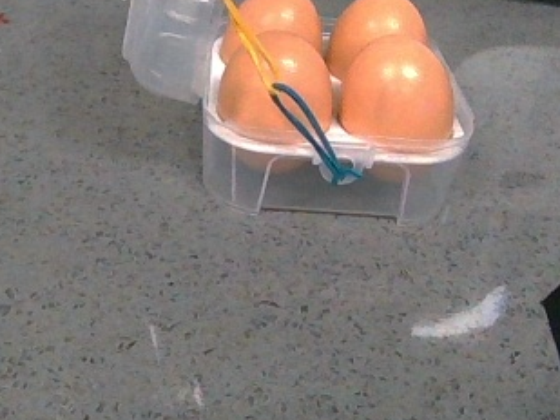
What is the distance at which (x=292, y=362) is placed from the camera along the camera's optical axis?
0.222 m

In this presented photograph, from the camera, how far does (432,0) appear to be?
47.0 cm

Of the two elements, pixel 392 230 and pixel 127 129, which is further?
pixel 127 129

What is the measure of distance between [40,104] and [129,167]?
65 millimetres

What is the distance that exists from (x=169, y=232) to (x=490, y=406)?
116 mm

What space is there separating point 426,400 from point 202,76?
13.1cm

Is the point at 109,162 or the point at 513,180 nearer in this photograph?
the point at 109,162

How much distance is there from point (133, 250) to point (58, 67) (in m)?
0.141

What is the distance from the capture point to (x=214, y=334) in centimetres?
22.6

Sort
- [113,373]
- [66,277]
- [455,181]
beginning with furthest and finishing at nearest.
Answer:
[455,181]
[66,277]
[113,373]

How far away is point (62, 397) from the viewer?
0.200 m

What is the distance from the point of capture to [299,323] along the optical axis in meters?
0.234

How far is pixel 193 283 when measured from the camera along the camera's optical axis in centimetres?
24.1

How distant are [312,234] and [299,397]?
72mm

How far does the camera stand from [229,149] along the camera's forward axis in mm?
257

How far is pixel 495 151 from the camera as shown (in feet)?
1.089

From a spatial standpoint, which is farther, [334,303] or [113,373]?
[334,303]

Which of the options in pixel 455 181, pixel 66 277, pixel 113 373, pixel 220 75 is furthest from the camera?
pixel 455 181

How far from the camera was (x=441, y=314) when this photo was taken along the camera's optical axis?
0.246 metres

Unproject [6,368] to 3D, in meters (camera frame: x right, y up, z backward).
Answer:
(-0.079, -0.046, -0.205)

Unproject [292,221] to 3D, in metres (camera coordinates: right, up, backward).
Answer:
(0.004, -0.004, -0.273)

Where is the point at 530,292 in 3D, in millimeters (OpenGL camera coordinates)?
(84, -27, -260)

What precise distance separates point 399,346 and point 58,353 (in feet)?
0.338
